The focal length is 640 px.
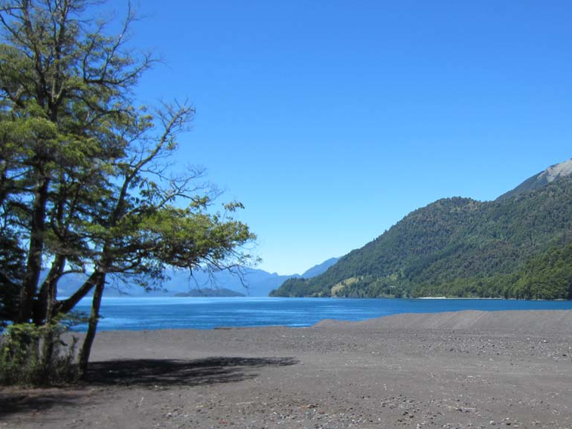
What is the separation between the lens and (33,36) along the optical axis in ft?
42.6

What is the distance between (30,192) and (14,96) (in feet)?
6.82

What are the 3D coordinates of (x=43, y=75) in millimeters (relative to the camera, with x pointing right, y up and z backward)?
(-5037, 2888, -13244)

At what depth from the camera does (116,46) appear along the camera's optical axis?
13.9m

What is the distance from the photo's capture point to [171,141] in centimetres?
1423

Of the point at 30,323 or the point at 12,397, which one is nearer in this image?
the point at 12,397

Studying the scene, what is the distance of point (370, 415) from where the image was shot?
334 inches

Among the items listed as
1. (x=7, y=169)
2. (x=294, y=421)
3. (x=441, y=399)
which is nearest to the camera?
(x=294, y=421)

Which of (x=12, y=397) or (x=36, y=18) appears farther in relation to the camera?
(x=36, y=18)

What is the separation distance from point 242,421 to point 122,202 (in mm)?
6672

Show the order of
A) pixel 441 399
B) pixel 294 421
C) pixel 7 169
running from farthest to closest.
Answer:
pixel 7 169 → pixel 441 399 → pixel 294 421

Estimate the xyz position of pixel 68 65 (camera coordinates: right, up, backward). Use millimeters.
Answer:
(-4626, 3172, -13539)

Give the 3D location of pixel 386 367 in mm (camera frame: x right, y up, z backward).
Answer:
(2326, -3550, -14712)

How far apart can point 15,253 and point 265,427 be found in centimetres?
909

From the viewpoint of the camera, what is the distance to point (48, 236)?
12.4 meters

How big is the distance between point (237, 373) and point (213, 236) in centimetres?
319

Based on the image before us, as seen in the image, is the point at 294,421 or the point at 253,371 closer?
the point at 294,421

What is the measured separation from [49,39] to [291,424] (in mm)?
9422

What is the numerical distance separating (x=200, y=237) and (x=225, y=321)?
43.5m

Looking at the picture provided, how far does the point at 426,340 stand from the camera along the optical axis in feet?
79.3

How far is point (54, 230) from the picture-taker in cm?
1277

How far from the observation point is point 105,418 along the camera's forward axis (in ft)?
28.7

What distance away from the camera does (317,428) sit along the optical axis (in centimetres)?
769
